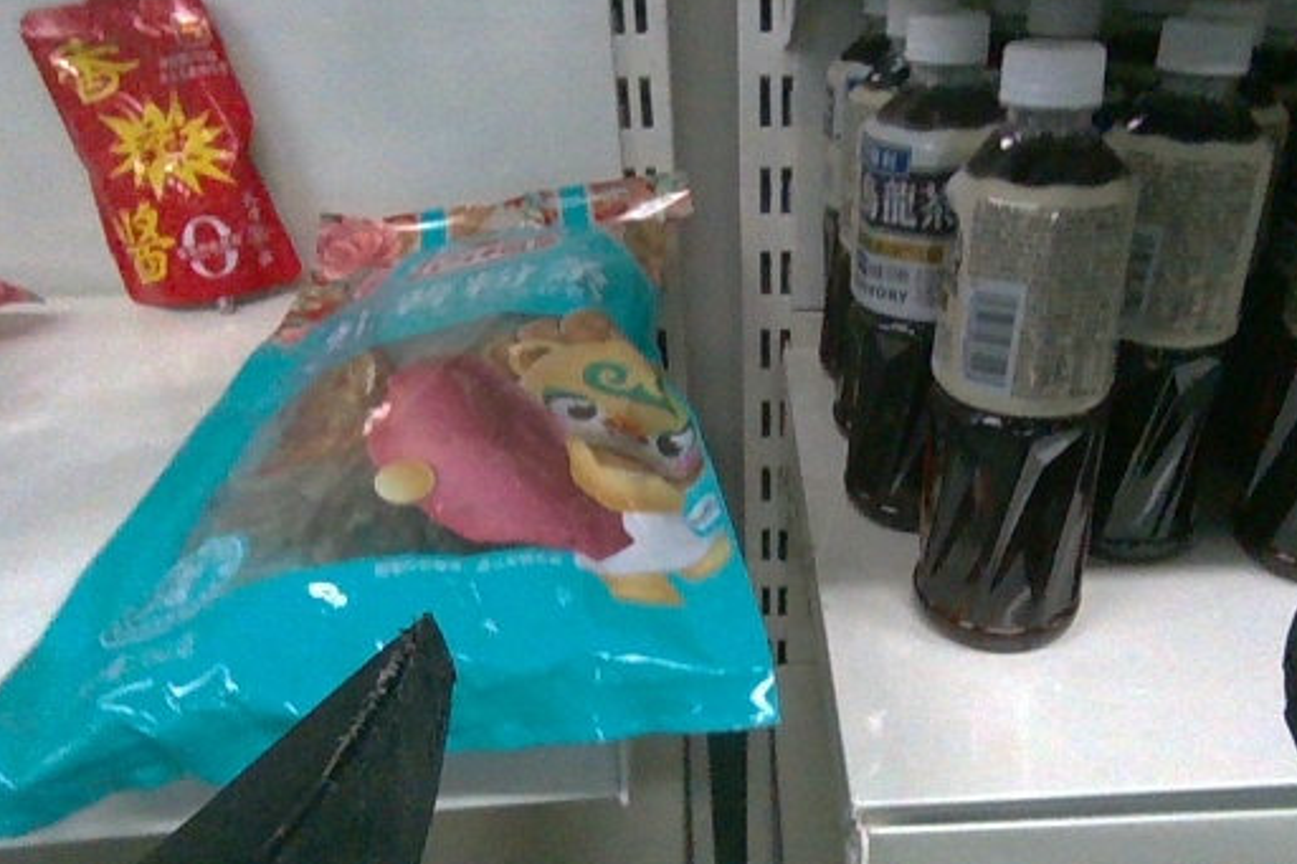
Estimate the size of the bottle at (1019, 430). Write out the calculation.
Actual size: about 20.8 cm
Edges: (999, 649), (1055, 41)
Size in the image = sqrt((1055 - 999)^2 + (649 - 41)^2) = 611 px
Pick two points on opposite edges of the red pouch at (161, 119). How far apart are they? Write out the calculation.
Actual size: about 8.8 cm
Edges: (79, 153), (238, 88)
Size in the image = sqrt((238 - 79)^2 + (153 - 88)^2) = 172 px
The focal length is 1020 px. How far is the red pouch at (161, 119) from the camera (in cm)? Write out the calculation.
Distance = focal length * actual size / size in the image = 1020 * 8.8 / 172 = 52.2 cm
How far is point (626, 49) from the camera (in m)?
0.535
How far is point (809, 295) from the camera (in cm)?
60.6
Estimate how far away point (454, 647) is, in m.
0.259
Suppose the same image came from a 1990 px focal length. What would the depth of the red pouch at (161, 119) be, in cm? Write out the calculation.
Distance = focal length * actual size / size in the image = 1990 * 8.8 / 172 = 101.8 cm
